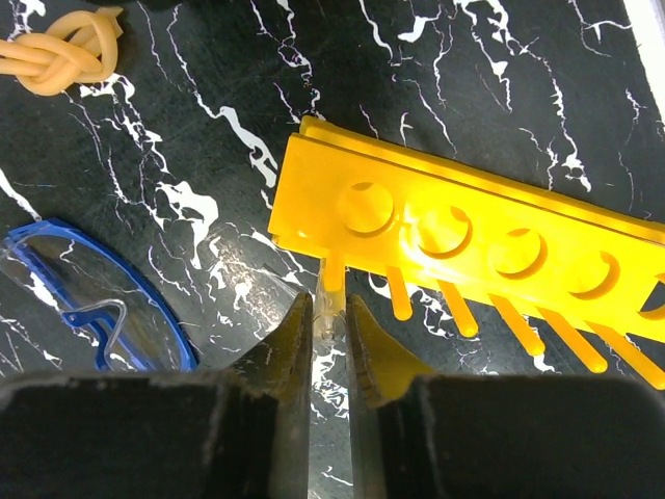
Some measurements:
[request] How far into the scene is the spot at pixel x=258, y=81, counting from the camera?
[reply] Somewhere near 22.3 cm.
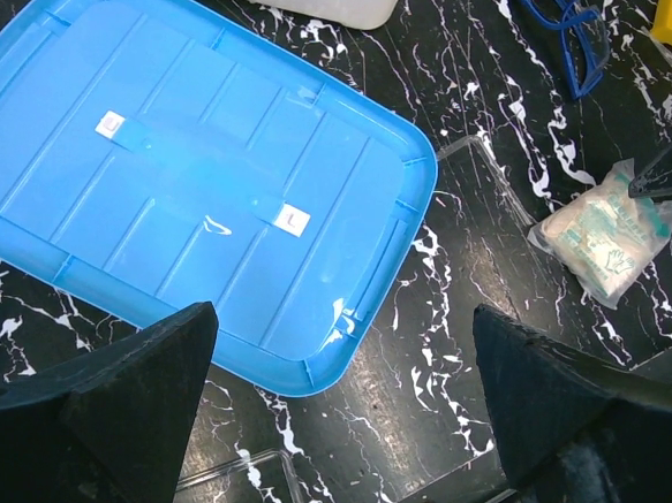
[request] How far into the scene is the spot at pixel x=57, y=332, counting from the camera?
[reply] Somewhere near 31.7 cm.
